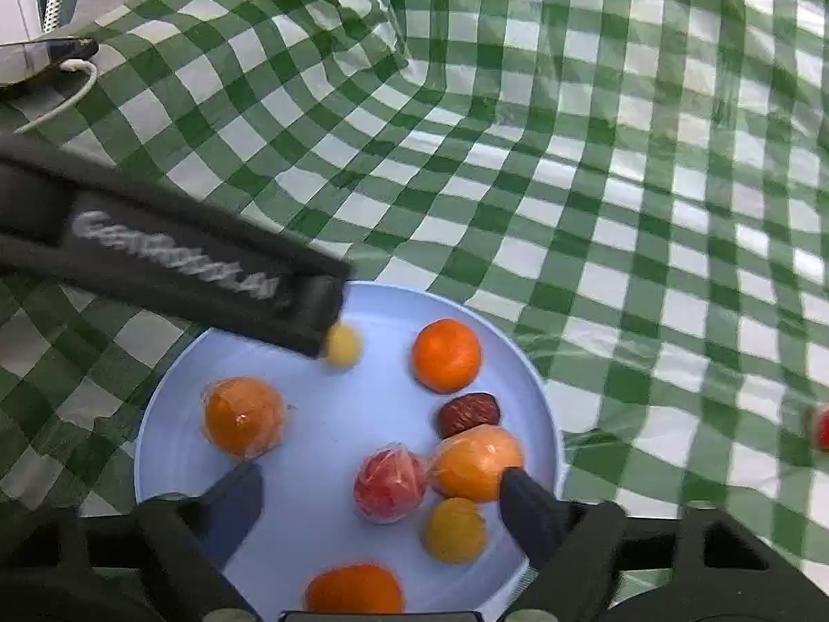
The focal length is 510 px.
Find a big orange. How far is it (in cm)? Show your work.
Location: (243, 409)
Opposite edges: (203, 417), (284, 417)
Apparent size = 284 - 203 = 81 px
Real size ≈ 3.8 cm
Depth = focal length × real size / apparent size = 510 × 3.8 / 81 = 23.9 cm
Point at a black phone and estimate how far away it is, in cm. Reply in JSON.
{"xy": [7, 71], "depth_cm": 23.5}
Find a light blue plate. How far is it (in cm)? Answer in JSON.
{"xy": [342, 415], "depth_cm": 25.8}
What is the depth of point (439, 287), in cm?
32.4
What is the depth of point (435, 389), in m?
0.261
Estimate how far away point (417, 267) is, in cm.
33.5
